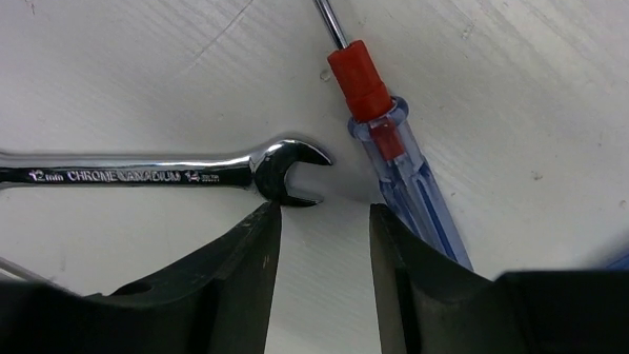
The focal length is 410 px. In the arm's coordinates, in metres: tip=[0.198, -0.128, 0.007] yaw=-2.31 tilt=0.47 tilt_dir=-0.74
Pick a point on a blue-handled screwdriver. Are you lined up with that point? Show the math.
Blue-handled screwdriver: pixel (410, 190)
Going straight down, the gripper lands at: (324, 201)
Error right in the image: about 0.032 m
Error up in the image: about 0.008 m
Image right, in the arm's axes = (cos(yaw), sin(yaw)) = (cos(-2.31), sin(-2.31)) = (-0.674, -0.739)
Image up, in the arm's axes = (-sin(yaw), cos(yaw)) = (0.739, -0.674)
Move = error right * image right + error up * image up = 0.032 * (-0.674, -0.739) + 0.008 * (0.739, -0.674) = (-0.016, -0.029) m
Goal = tip + move = (0.198, -0.128) + (-0.016, -0.029) = (0.182, -0.157) m
Length of the move = sqrt((-0.016)^2 + (-0.029)^2) = 0.033 m
Lined up (within 0.02 m)? 0.033 >= 0.02, so no
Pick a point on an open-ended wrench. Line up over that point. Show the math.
Open-ended wrench: pixel (260, 169)
Going straight down, the gripper lands at: (324, 201)
Error right in the image: about -0.022 m
Error up in the image: about 0.015 m
Image right, in the arm's axes = (cos(yaw), sin(yaw)) = (cos(-2.31), sin(-2.31)) = (-0.674, -0.739)
Image up, in the arm's axes = (-sin(yaw), cos(yaw)) = (0.739, -0.674)
Move = error right * image right + error up * image up = -0.022 * (-0.674, -0.739) + 0.015 * (0.739, -0.674) = (0.026, 0.006) m
Goal = tip + move = (0.198, -0.128) + (0.026, 0.006) = (0.224, -0.122) m
Length of the move = sqrt(0.026^2 + 0.006^2) = 0.027 m
Already lined up (within 0.02 m)? 0.027 >= 0.02, so no
